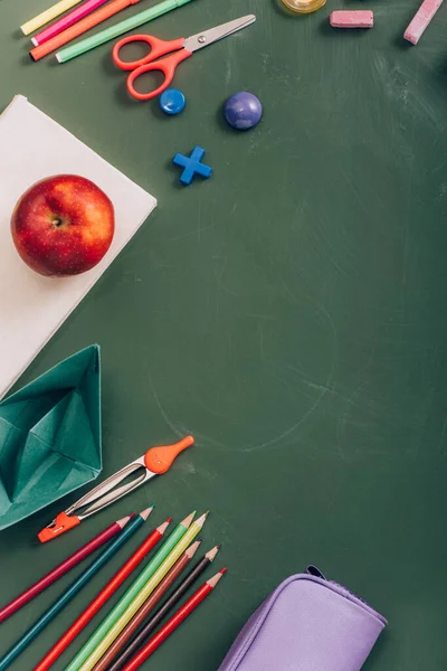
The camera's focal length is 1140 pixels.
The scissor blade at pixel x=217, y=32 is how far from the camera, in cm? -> approx. 90.4cm
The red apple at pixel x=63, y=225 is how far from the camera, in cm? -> approx. 84.2cm
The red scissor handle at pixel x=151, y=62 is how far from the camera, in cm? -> approx. 90.6cm
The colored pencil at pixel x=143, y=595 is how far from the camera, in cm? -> approx. 85.2cm
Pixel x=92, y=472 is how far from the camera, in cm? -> approx. 84.1cm
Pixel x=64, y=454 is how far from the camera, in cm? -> approx. 86.0cm
